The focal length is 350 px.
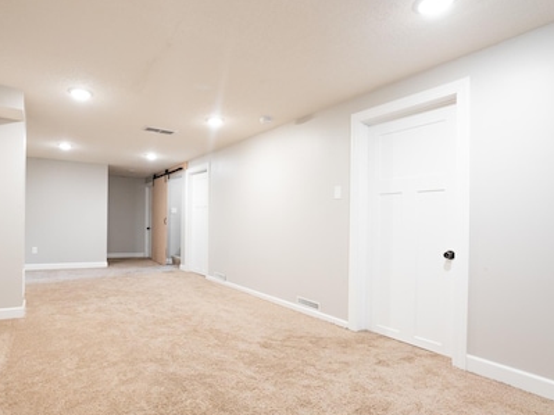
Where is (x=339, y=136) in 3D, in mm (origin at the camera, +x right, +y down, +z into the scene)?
(617, -729, 3752)

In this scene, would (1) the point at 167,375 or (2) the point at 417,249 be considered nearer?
(1) the point at 167,375

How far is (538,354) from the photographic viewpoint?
91.6 inches

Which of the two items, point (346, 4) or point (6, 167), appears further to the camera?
point (6, 167)

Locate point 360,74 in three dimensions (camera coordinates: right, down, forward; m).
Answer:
(0.67, -1.12, 3.09)

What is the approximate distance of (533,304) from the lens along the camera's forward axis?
237 centimetres

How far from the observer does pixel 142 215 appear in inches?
376

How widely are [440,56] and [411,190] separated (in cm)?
106

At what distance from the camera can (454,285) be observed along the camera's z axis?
2.73 m

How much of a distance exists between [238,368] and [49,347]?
1.58 m

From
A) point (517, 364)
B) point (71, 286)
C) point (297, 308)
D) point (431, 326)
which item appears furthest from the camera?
point (71, 286)

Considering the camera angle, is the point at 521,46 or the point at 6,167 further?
the point at 6,167

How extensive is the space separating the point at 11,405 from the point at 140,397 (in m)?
0.69

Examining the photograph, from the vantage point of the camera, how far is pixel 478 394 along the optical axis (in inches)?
87.9

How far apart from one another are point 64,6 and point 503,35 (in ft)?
9.18

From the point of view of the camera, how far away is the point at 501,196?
2532 mm

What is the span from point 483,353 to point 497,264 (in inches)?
24.8

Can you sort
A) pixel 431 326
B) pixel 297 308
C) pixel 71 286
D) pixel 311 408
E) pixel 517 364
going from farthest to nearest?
pixel 71 286, pixel 297 308, pixel 431 326, pixel 517 364, pixel 311 408

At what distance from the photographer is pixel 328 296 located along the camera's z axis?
12.3 ft

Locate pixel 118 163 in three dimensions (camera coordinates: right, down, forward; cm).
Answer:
(-355, -97, 731)

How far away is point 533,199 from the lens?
7.88 ft

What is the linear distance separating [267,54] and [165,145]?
3496mm

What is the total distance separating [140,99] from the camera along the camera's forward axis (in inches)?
139
